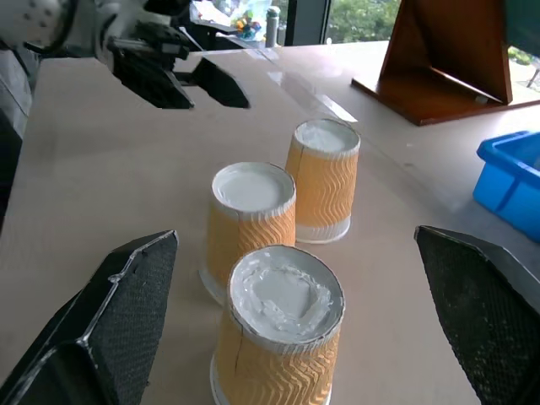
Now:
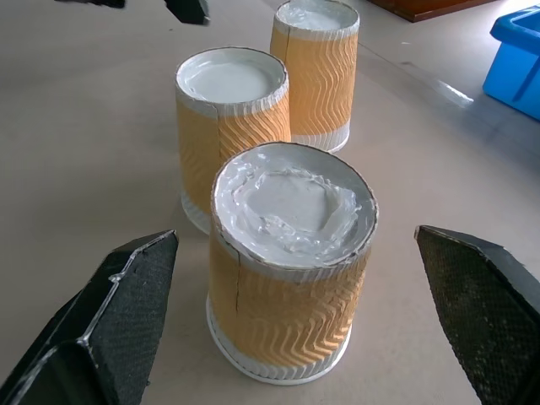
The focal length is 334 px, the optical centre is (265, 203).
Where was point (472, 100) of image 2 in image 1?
[462, 205]
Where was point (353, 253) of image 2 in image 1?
[321, 336]
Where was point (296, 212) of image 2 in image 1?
[286, 302]
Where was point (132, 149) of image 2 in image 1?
[168, 221]
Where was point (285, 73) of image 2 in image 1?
[294, 189]
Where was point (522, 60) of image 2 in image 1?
[502, 178]
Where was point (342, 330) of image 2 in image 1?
[316, 398]
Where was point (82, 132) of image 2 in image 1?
[129, 201]
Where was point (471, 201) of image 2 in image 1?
hidden
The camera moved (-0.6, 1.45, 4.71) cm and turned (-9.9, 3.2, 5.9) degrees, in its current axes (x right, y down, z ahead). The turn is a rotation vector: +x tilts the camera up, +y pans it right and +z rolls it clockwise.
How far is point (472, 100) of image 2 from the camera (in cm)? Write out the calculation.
Same point in image 1: (462, 205)
Lens distortion: small
Corrected for the turn = (462, 205) rotated by (9.9, -3.2, -5.9) degrees = (437, 128)
Disparity in x = 437 - 472 = -35 px
Pixels from centre = 437 - 265 = 172 px
Depth = (focal length * move right - pixels from centre * move ahead) / disparity = (334 * (-0.6) - 172 * 4.71) / (-35) = (-200.4 - 810.12) / (-35) = -1010.52 / (-35) = 28.9 cm
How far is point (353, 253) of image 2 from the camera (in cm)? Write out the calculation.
Same point in image 1: (321, 336)
Lens distortion: small
Corrected for the turn = (321, 336) rotated by (9.9, -3.2, -5.9) degrees = (309, 267)
Disparity in x = 309 - 353 = -44 px
Pixels from centre = 309 - 265 = 44 px
Depth = (focal length * move right - pixels from centre * move ahead) / disparity = (334 * (-0.6) - 44 * 4.71) / (-44) = (-200.4 - 207.24) / (-44) = -407.64 / (-44) = 9.3 cm
